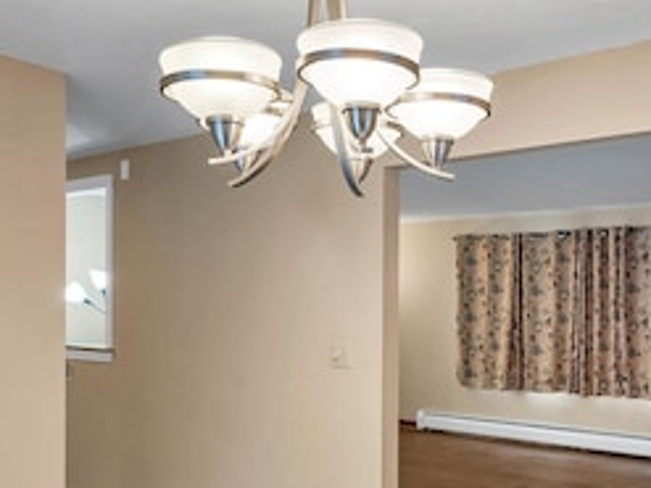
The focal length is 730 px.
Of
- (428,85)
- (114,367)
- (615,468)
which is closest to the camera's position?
(428,85)

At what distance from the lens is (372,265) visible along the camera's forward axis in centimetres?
309

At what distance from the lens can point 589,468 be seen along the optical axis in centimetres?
585

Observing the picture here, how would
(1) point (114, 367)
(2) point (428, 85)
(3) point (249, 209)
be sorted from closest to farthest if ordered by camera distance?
(2) point (428, 85)
(3) point (249, 209)
(1) point (114, 367)

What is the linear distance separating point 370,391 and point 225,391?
908 mm

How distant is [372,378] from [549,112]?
1.30 meters

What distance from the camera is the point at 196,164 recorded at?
383 cm

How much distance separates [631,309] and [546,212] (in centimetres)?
131

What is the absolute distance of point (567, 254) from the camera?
6.89 metres

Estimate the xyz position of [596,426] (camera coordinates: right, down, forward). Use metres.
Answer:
(2.61, 1.74, 6.58)

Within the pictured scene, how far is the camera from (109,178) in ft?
14.2

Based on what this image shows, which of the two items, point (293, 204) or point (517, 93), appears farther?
point (293, 204)

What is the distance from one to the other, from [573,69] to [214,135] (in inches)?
62.6

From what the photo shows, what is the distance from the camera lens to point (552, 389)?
6.91 m

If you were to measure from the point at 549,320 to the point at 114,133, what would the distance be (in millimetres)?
4631

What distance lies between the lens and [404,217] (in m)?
7.83

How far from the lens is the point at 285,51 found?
262 cm

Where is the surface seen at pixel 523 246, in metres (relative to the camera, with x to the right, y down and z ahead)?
(2.05, 0.03, 7.27)

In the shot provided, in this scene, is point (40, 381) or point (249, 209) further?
point (249, 209)

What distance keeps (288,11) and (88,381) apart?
2900 millimetres

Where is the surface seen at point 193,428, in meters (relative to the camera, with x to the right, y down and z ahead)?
(-0.65, 0.95, 3.80)

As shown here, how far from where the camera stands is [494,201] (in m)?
6.54

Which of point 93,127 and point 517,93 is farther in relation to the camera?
point 93,127
